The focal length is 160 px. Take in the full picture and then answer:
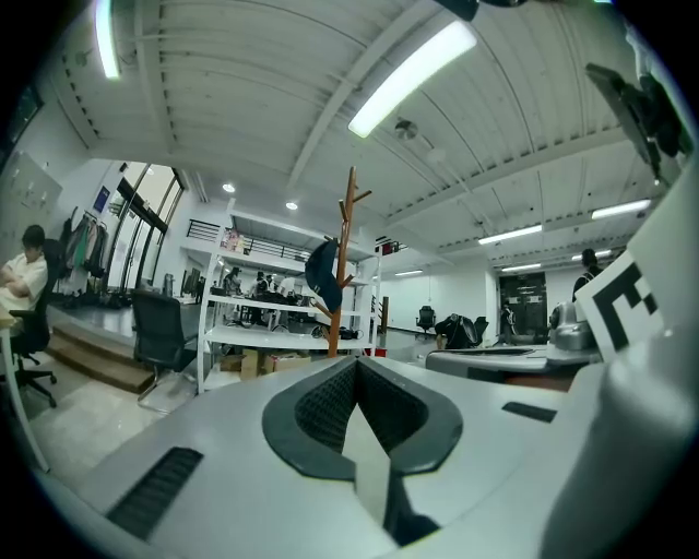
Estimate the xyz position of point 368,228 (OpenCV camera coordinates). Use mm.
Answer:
(276, -891, 2930)

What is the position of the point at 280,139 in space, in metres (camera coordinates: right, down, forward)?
(-0.847, -1.600, 1.477)

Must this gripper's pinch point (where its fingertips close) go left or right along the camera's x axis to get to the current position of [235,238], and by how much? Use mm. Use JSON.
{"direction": "left", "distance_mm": 1116}

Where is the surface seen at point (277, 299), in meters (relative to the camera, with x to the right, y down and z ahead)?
(-0.811, 0.240, 1.669)

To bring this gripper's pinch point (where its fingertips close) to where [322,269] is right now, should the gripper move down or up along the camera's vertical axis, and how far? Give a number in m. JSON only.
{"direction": "up", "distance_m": 0.083}

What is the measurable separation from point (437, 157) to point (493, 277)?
16.398ft

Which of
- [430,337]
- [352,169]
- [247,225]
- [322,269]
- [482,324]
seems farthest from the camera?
[430,337]

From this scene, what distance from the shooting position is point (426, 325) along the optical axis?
475.3 centimetres

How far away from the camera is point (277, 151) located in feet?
5.416

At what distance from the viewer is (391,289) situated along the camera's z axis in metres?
6.361

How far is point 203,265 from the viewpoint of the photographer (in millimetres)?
5903

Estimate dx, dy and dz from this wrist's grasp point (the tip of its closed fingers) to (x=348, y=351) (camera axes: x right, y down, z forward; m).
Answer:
(-0.078, 1.087, 2.305)

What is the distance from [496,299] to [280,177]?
6.755 meters

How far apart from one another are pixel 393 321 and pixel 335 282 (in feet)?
19.601

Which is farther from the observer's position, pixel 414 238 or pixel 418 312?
pixel 418 312

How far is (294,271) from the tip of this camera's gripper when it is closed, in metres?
1.835

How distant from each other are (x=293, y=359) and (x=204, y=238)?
7073mm

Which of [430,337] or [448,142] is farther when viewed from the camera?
[430,337]

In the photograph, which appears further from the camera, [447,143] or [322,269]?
[447,143]

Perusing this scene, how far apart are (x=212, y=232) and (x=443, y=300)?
9007mm

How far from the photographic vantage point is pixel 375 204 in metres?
2.700

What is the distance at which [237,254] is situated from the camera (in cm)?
132.5

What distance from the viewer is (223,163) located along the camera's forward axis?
5.355ft

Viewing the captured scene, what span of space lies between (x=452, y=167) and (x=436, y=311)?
14.020 ft

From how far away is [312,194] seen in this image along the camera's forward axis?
2372 mm

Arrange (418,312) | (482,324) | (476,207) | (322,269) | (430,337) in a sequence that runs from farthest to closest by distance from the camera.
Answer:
(418,312) > (430,337) > (482,324) > (476,207) > (322,269)

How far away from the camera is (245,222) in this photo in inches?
60.36
